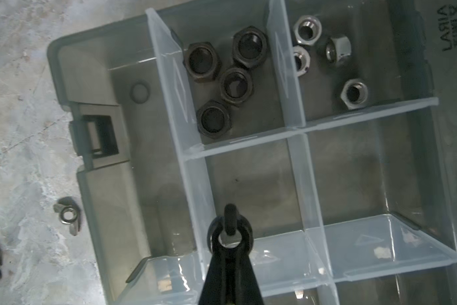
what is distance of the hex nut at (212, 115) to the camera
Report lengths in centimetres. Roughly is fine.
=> Depth: 16 centimetres.
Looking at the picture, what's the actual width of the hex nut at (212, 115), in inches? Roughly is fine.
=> 1 inch wide.
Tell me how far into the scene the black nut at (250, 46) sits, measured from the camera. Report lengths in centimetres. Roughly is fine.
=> It's roughly 15 centimetres from the lens.
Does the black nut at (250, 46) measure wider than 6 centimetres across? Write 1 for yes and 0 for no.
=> 0
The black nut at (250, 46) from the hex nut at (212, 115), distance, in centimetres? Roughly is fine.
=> I'd say 5 centimetres.
